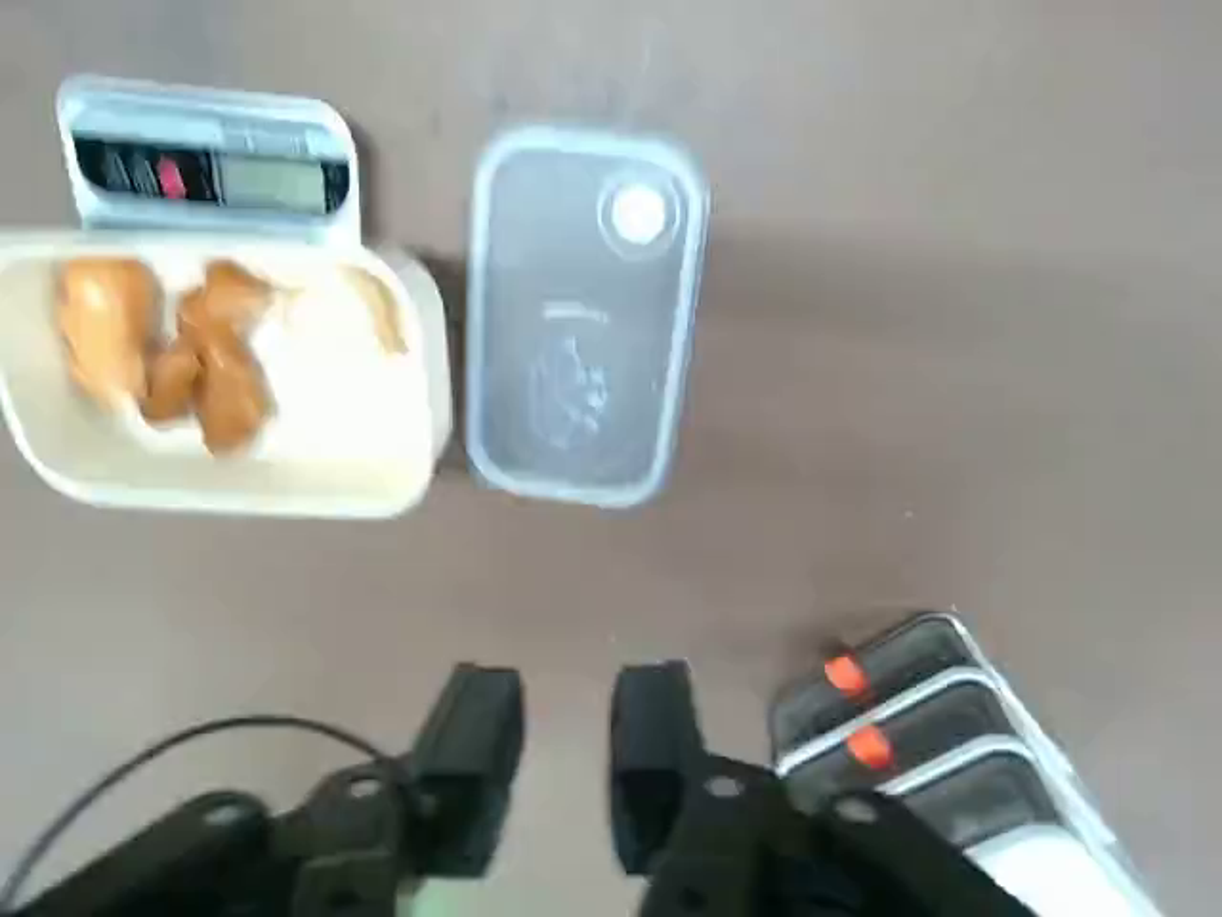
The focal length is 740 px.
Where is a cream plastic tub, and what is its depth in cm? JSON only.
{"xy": [354, 459], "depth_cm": 37.4}
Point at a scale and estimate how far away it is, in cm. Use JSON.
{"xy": [184, 157], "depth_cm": 35.3}
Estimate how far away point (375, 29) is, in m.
0.338
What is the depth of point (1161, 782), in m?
0.461
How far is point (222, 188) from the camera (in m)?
0.358
